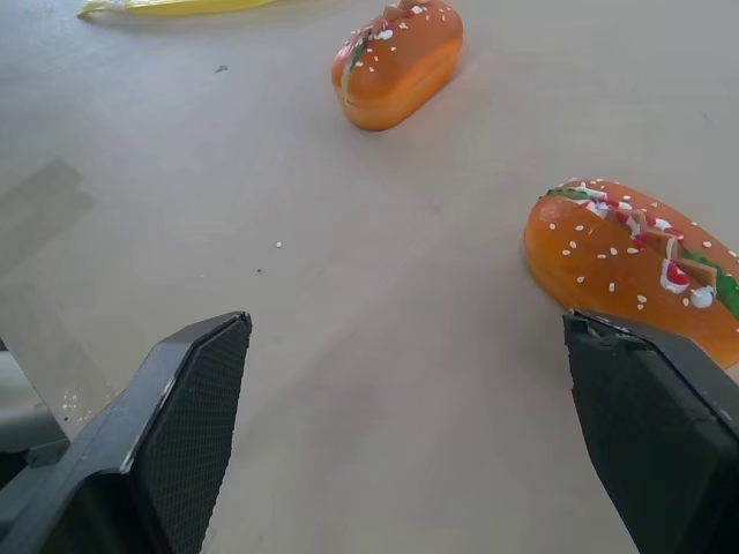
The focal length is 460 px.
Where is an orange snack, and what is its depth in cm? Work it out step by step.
Position in the image: (396, 60)
Endpoints: (369, 25), (428, 97)
Size in pixels = sqrt((428 - 369)**2 + (97 - 25)**2) = 93 px
True size ~ 4.6 cm
Depth = focal length * true size / size in pixels = 460 * 4.6 / 93 = 22.8 cm
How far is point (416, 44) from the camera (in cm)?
22.3
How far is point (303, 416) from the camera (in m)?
0.157
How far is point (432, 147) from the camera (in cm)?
22.7
